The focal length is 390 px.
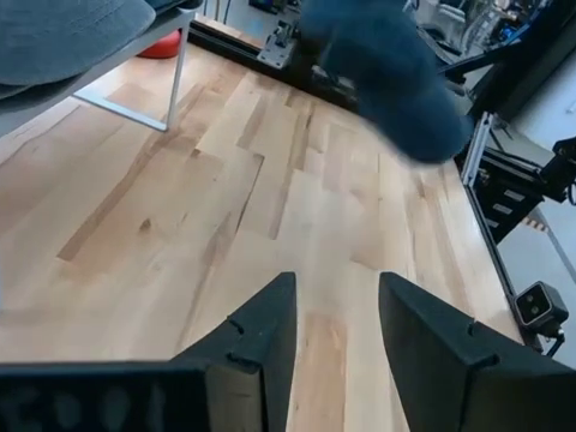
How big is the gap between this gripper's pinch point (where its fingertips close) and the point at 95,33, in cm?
17.6

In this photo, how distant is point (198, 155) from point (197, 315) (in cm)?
21.3

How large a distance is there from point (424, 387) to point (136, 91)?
541mm

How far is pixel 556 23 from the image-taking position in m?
0.59

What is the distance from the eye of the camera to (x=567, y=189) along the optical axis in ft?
2.58

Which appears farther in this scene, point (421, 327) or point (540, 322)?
point (540, 322)

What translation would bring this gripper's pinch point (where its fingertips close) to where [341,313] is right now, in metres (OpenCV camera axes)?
(0.037, 0.075, 0.267)

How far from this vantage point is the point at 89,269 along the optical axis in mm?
328

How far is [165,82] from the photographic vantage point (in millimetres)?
565

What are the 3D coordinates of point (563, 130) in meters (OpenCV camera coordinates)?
(2.322, -0.724, 3.148)

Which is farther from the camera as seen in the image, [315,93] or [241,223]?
[315,93]

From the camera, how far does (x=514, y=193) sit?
31.40 inches

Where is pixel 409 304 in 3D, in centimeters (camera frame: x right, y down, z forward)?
(2.6, 1.9, 8.1)

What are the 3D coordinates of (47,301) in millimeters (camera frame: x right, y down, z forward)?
(-182, 65, 299)

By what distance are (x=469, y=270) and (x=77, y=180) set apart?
0.46 metres

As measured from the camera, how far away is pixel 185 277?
352mm

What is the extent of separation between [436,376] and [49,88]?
216mm

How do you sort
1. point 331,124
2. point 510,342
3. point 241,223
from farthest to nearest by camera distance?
point 331,124
point 241,223
point 510,342

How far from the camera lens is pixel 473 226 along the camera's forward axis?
569 millimetres

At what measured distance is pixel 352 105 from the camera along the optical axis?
2.324 ft

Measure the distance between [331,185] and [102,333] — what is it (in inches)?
12.63

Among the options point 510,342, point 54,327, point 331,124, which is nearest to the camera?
point 510,342

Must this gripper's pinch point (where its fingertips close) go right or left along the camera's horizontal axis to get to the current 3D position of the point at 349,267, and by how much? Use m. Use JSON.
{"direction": "right", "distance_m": 0.053}

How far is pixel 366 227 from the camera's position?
1.561 feet

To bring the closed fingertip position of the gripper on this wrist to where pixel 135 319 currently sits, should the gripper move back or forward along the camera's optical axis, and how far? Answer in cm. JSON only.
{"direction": "forward", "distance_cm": 20.3}

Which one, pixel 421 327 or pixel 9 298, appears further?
pixel 9 298

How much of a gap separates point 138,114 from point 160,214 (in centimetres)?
16.7
